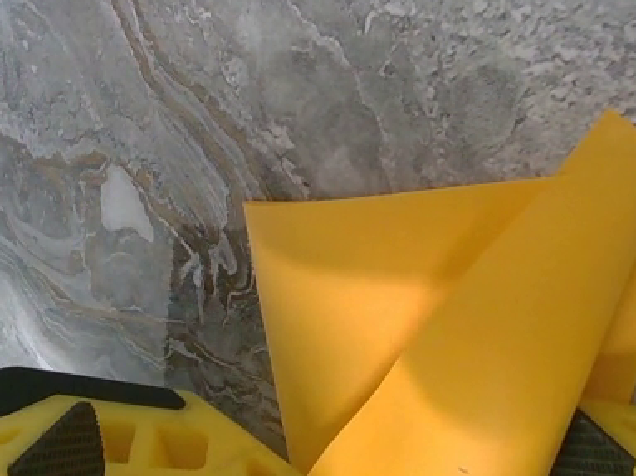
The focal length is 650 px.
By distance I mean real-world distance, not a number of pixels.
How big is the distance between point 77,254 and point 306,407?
88 millimetres

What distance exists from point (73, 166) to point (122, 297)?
0.036m

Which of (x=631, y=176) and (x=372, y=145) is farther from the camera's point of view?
(x=372, y=145)

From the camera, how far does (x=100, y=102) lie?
0.152 meters

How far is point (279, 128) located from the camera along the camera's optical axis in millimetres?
116

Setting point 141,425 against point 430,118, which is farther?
point 141,425

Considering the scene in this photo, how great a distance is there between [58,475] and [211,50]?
78 mm

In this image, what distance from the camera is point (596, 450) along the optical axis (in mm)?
80

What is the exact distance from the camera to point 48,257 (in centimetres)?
19.0

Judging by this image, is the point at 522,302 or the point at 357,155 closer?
the point at 522,302

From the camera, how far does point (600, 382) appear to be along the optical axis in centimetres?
8.8

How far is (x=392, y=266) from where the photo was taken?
103 millimetres

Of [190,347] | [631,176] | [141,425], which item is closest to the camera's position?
[631,176]

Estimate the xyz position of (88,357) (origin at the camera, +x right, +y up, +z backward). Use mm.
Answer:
(-66, -34, -189)

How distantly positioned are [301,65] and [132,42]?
0.049m

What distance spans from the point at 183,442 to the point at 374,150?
0.069 metres

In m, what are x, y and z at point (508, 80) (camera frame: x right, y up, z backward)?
(0.026, 0.021, -0.087)

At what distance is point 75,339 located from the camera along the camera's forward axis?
19.2 centimetres

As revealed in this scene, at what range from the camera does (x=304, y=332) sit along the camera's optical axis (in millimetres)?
118

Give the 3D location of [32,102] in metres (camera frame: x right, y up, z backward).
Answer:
(-0.078, 0.037, -0.173)

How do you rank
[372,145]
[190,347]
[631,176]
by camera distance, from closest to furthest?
1. [631,176]
2. [372,145]
3. [190,347]

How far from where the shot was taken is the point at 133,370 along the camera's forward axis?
0.174m

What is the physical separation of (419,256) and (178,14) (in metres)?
0.069
